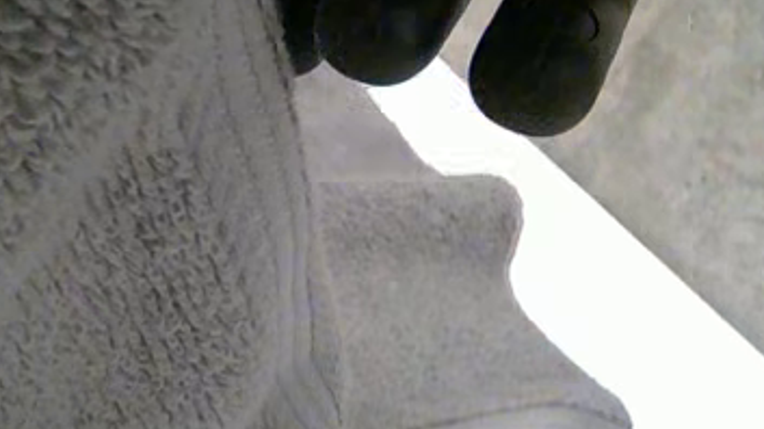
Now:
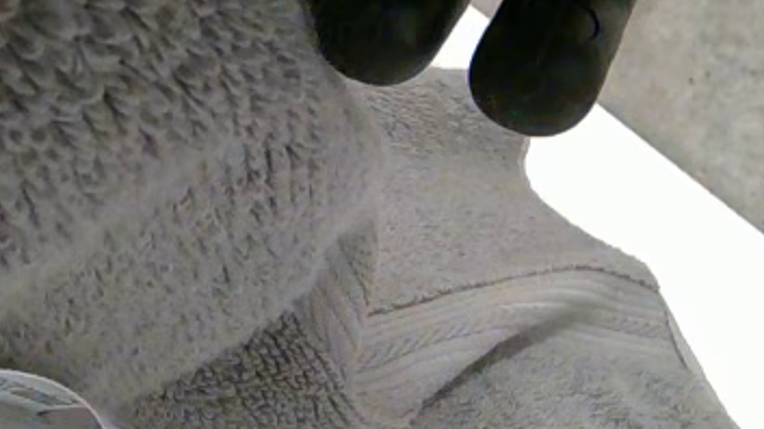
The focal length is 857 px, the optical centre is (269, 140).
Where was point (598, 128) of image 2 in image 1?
[589, 224]
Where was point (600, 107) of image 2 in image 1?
[594, 198]
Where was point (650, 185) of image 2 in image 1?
[640, 290]
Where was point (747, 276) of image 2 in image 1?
[733, 393]
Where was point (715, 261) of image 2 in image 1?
[701, 376]
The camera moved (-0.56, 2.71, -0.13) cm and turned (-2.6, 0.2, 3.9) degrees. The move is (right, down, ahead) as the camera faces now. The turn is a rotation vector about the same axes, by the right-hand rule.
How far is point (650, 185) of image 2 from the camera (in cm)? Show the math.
Same point in image 1: (640, 290)
Lens distortion: small
Without the rotation = (640, 290) rotated by (2.6, -0.2, -3.9) degrees = (642, 225)
Shift in y = 225 - 185 = 40 px
Pixels from centre = 225 - 140 = 85 px
Depth = (focal length * move down - pixels from centre * move ahead) / shift = (857 * 2.71 - 85 * (-0.13)) / 40 = (2322.47 - (-11.05)) / 40 = 2333.52 / 40 = 58.3 cm
